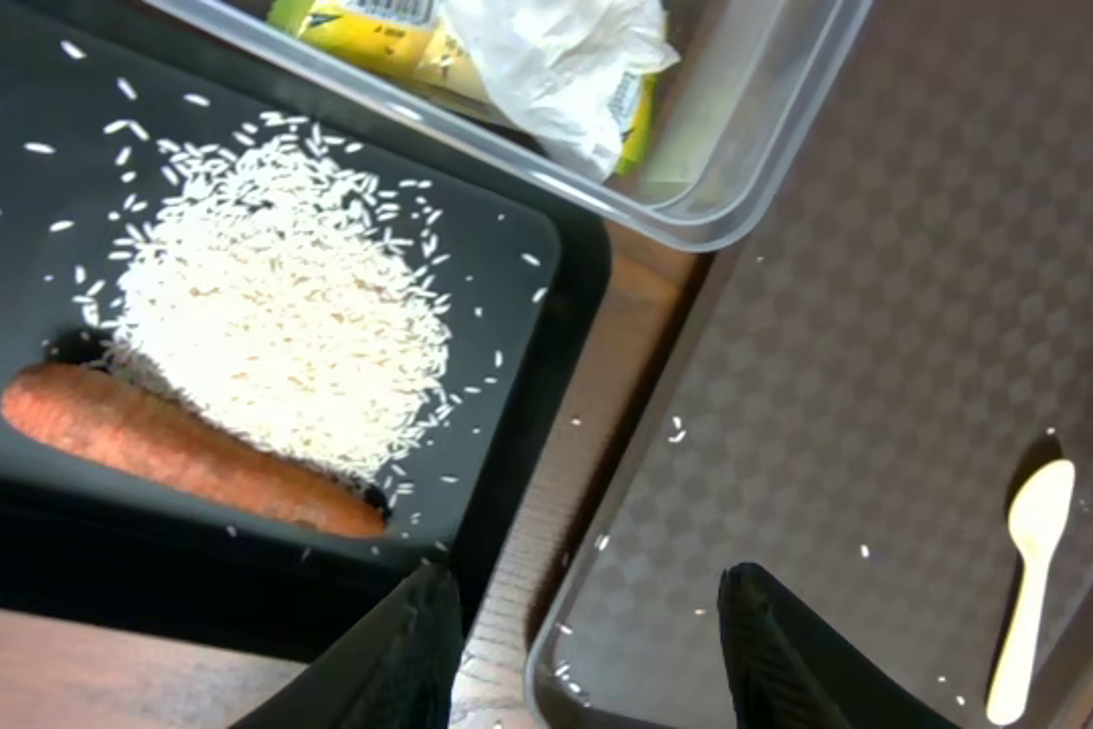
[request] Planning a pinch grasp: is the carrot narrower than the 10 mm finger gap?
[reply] No.
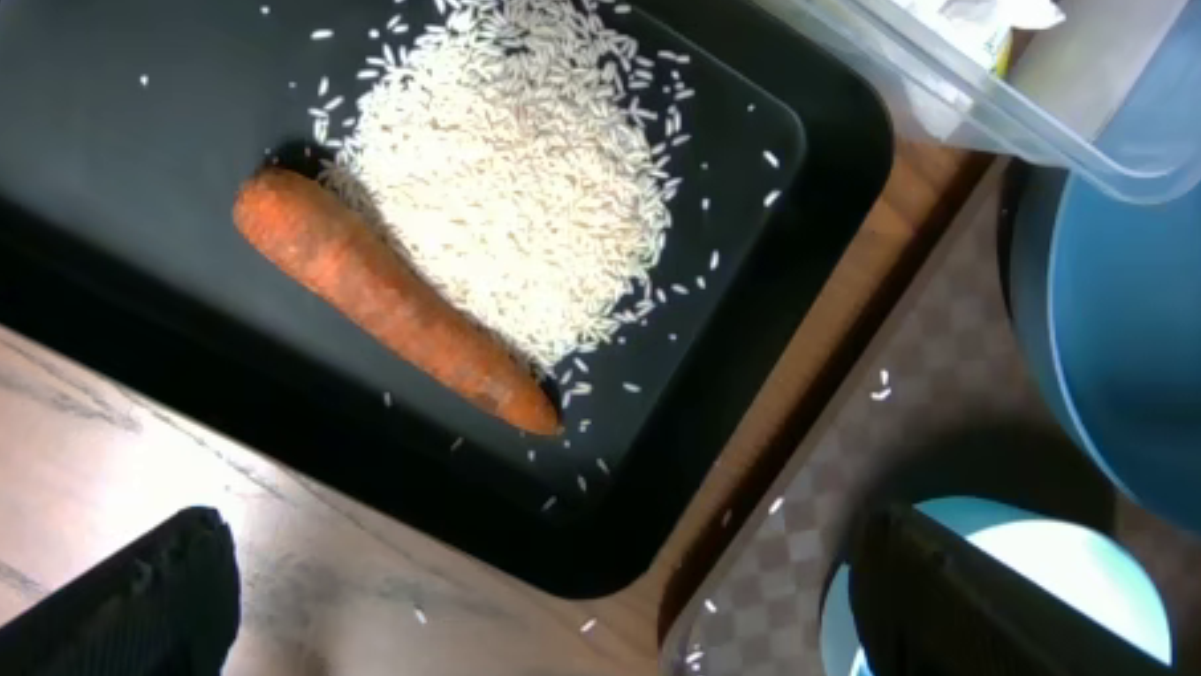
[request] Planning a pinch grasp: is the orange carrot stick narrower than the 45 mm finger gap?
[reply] Yes.
